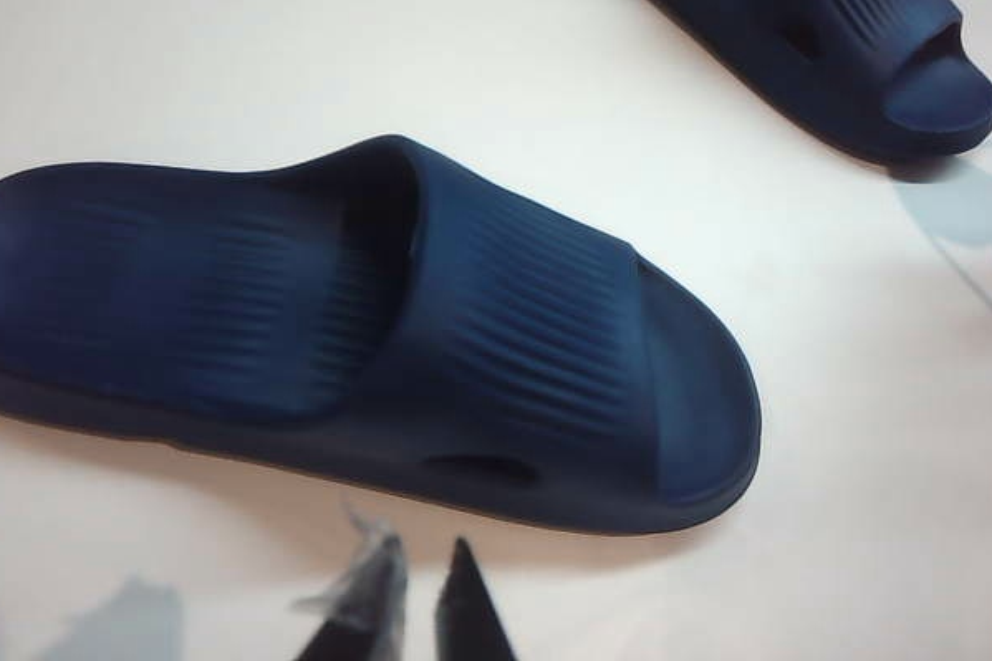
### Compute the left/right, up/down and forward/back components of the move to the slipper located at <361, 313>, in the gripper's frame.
left by 0.036 metres, down by 0.054 metres, forward by 0.142 metres

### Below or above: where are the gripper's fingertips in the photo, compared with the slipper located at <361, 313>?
below

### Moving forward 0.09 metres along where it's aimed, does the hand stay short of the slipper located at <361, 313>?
yes

